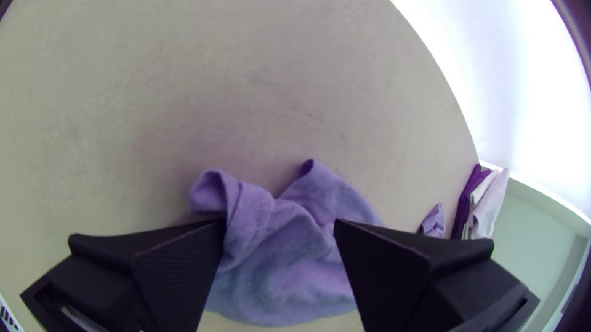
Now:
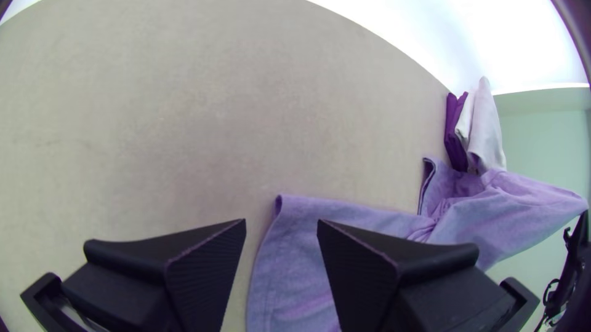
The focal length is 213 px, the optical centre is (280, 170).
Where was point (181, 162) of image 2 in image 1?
[379, 169]
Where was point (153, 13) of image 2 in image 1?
[395, 51]
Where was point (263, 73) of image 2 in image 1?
[420, 130]
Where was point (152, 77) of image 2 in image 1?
[387, 107]
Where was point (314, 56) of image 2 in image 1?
[437, 126]
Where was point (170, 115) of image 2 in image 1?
[386, 139]
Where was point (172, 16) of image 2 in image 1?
[402, 63]
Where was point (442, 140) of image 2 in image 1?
[459, 196]
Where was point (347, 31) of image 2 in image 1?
[453, 109]
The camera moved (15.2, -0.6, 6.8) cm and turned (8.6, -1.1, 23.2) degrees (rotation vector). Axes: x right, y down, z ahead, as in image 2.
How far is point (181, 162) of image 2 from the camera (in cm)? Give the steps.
In image 1: (379, 169)
Lens distortion: too large to triangulate
Estimated depth ≈ 11.6 cm
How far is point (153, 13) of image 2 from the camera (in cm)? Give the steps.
In image 1: (395, 51)
Lens distortion: too large to triangulate
Estimated depth ≈ 10.0 cm
